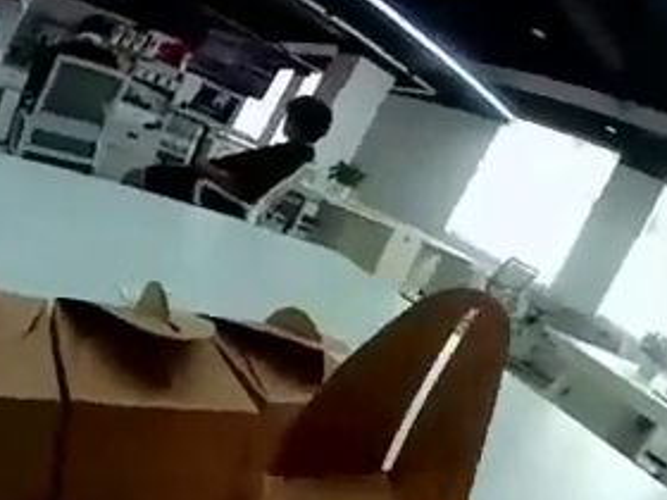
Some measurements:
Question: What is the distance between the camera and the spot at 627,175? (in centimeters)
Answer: Roughly 422.0 centimeters.

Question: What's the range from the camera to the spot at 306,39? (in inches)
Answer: 240.3 inches or so.

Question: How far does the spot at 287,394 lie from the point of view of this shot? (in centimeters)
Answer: Looks like 26.4 centimeters.

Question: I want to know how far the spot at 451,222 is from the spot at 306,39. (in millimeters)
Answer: Approximately 3039 millimeters.

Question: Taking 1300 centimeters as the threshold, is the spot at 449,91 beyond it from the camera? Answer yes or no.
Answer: No.

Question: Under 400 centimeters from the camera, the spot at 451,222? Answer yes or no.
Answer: No.

